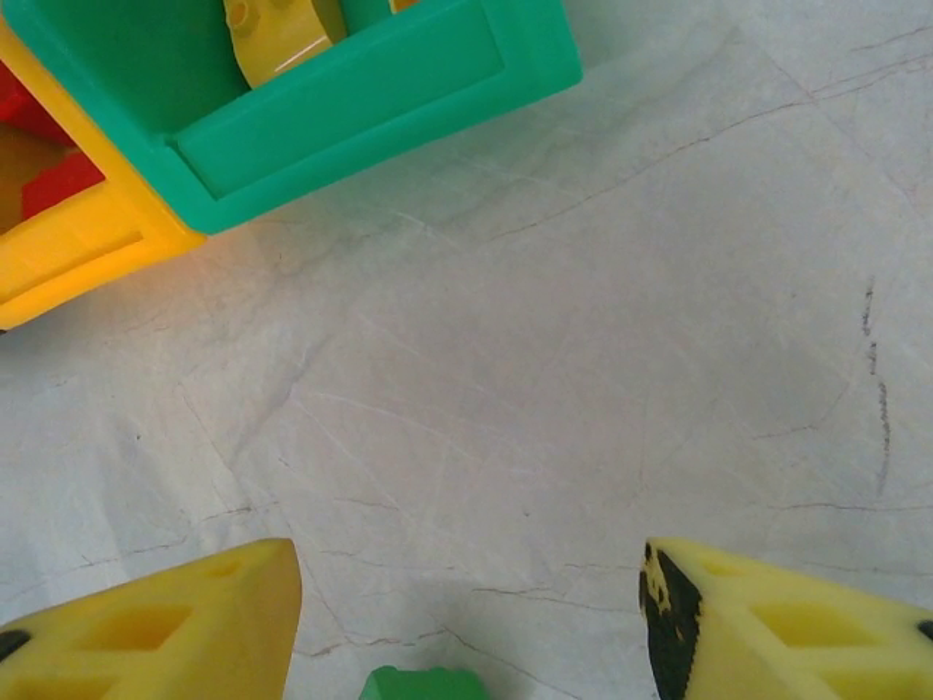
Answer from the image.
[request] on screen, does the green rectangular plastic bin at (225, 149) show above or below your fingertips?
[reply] above
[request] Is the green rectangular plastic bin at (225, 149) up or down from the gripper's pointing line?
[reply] up
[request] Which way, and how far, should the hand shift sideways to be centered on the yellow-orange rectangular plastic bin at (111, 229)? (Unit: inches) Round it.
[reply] left: 4 in
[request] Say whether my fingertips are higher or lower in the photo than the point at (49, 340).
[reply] lower
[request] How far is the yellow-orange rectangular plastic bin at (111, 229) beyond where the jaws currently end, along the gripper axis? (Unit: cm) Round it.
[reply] roughly 11 cm
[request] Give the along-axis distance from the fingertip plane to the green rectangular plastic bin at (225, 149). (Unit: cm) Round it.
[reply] roughly 9 cm
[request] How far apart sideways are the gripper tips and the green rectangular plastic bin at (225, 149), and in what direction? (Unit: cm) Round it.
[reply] left: 6 cm
